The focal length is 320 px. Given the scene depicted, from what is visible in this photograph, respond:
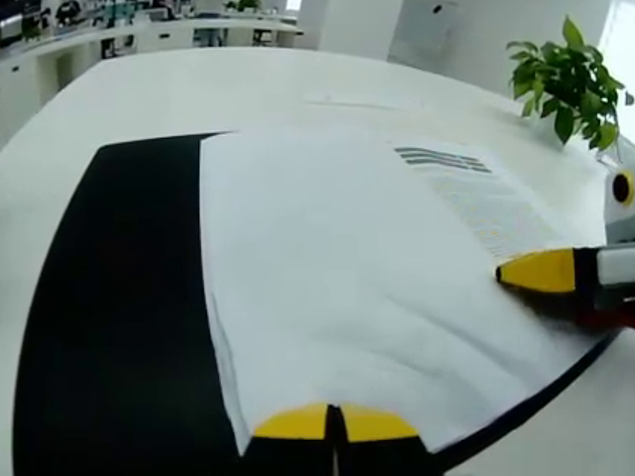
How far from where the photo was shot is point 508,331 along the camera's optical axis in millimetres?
155

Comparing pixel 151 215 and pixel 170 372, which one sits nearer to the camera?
pixel 170 372

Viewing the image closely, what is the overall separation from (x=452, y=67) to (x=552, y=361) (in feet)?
10.411

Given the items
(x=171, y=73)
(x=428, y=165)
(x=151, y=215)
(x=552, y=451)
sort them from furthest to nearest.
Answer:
(x=171, y=73), (x=428, y=165), (x=151, y=215), (x=552, y=451)

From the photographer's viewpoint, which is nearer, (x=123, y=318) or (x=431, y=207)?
(x=123, y=318)

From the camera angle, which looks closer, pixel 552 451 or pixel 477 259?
pixel 552 451

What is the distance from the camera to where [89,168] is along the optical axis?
0.232 metres

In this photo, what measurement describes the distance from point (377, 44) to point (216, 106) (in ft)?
9.469

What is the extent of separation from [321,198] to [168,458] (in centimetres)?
19.0

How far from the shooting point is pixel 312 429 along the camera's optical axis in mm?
80

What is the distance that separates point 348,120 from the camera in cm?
39.3

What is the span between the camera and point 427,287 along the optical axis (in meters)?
0.176

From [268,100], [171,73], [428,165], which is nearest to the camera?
[428,165]

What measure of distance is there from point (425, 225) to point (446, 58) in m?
3.162

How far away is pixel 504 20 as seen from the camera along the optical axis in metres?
1.896

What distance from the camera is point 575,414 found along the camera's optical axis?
4.73 inches

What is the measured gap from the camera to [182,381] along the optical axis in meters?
0.118

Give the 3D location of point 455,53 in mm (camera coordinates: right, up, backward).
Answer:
(1282, 1784, -2462)

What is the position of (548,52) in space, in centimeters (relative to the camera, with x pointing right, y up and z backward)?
(63.2, 54.0, -60.4)

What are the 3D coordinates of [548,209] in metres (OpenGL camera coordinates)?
(0.268, 0.038, -0.301)

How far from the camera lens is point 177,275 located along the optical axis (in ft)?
0.528

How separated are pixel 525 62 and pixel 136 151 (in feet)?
3.159

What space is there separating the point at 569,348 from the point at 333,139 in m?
0.281
